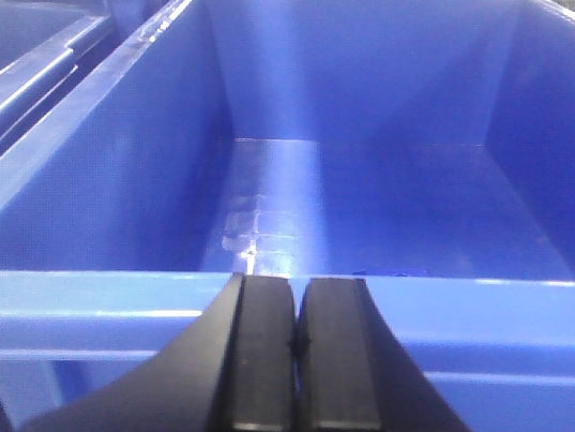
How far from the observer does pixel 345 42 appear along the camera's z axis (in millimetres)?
545

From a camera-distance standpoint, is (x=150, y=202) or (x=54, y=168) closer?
(x=54, y=168)

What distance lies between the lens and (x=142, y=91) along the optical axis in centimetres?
32.1

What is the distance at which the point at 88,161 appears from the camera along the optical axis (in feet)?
0.79

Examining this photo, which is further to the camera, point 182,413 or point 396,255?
point 396,255

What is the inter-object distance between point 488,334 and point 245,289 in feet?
0.18

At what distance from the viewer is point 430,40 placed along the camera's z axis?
54.1 centimetres

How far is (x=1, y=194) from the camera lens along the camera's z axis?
181 millimetres

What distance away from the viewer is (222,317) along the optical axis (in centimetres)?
9.8

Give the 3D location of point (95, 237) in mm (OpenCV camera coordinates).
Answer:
(-90, 10, 250)

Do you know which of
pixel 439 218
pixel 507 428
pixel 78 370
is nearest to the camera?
pixel 78 370

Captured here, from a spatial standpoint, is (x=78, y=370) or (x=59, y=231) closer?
(x=78, y=370)

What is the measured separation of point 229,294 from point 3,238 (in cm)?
10.5

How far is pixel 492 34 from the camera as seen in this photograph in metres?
0.54

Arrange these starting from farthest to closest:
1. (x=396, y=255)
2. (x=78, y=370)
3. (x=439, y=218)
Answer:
(x=439, y=218) > (x=396, y=255) > (x=78, y=370)

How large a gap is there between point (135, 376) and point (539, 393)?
13.5 centimetres

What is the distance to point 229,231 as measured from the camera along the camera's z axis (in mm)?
447

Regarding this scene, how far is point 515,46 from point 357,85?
0.531 feet

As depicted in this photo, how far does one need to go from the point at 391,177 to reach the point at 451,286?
409 mm

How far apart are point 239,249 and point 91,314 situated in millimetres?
300

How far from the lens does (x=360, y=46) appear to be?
0.55 metres

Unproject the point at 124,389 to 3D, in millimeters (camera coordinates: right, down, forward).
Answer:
(-22, 24, 74)

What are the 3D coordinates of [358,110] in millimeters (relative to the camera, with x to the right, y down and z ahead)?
(79, -117, 581)
